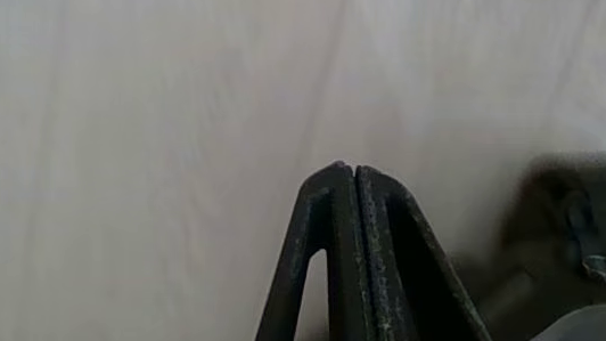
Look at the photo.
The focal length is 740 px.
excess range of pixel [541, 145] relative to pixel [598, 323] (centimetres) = 25.5
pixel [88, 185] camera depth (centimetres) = 61.7
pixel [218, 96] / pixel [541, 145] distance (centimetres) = 29.4
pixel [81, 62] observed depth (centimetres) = 58.2
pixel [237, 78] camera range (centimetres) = 60.7
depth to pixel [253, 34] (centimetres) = 59.7
